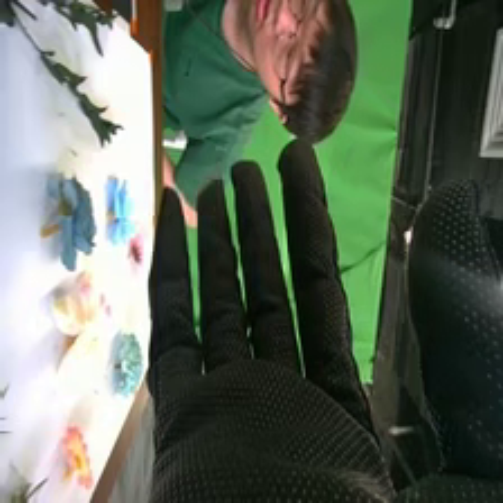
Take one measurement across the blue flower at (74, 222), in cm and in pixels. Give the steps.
Real span ≈ 2.9 cm
Edges: (60, 225), (93, 219)
Apparent span = sqrt((93 - 60)^2 + (225 - 219)^2) = 34 px
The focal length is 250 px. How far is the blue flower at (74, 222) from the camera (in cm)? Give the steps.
Distance = focal length * real span / apparent span = 250 * 2.9 / 34 = 21.3 cm
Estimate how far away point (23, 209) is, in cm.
18.4
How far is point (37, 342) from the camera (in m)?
0.199
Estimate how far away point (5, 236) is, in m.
0.171
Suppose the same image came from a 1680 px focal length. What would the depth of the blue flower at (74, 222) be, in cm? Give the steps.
Distance = focal length * real span / apparent span = 1680 * 2.9 / 34 = 143.3 cm
